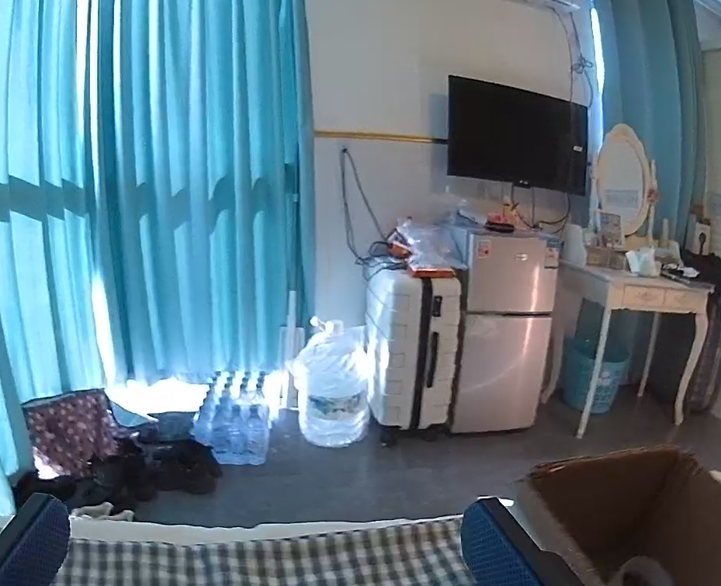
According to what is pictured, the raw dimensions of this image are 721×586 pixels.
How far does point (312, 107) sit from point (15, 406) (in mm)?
1555

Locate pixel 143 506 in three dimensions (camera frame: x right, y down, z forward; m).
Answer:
(-0.658, 0.657, 1.268)

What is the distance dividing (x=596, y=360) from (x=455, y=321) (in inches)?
26.80

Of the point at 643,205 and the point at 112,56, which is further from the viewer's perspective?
the point at 643,205

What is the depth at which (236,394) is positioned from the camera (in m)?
1.659

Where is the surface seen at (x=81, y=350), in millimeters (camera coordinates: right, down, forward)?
(-1108, 208, 1680)

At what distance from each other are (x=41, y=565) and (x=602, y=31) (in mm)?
2669

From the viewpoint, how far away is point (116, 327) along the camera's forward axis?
189.3 centimetres

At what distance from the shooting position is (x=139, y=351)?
1985 millimetres

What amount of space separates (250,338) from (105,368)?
67.6cm

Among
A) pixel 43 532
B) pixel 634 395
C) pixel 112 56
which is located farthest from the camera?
pixel 634 395

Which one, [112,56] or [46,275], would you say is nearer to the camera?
[46,275]

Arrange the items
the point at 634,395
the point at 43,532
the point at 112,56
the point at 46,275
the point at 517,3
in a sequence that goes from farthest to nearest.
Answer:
the point at 634,395
the point at 517,3
the point at 112,56
the point at 46,275
the point at 43,532

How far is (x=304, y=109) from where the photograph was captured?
184.9cm

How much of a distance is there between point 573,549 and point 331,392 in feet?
4.753

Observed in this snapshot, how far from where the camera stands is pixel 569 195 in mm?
2103

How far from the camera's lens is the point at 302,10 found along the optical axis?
1.762 metres

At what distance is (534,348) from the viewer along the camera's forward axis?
183.6 centimetres

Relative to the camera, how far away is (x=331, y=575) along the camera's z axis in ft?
1.337

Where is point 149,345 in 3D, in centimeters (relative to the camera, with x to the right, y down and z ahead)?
(-94.4, 22.2, 199.9)

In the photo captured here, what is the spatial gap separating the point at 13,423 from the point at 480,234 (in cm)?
167.3

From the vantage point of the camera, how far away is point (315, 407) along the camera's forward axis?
1.717 metres
